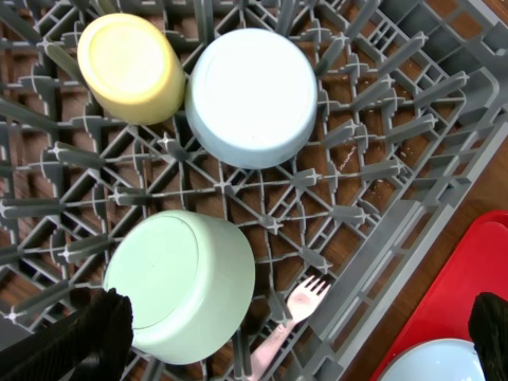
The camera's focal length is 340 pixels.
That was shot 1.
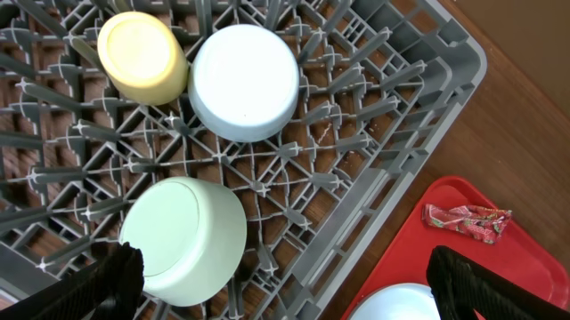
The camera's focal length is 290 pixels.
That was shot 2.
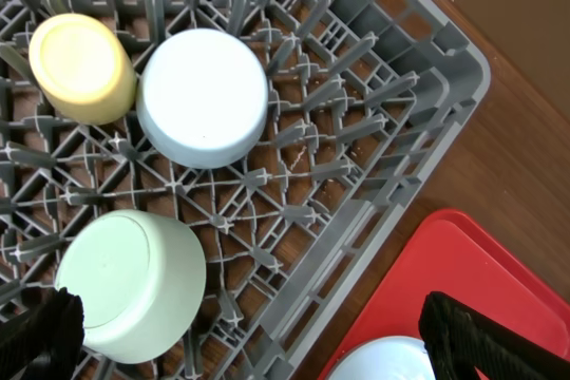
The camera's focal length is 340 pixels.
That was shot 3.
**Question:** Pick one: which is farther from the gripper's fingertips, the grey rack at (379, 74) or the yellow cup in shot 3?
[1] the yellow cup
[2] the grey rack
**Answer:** [2] the grey rack

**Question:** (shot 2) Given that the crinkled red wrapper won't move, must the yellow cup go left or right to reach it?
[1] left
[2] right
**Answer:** [2] right

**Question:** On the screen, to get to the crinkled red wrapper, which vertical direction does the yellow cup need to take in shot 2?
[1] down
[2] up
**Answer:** [1] down

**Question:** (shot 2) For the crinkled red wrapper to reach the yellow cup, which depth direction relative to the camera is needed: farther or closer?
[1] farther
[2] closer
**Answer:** [2] closer

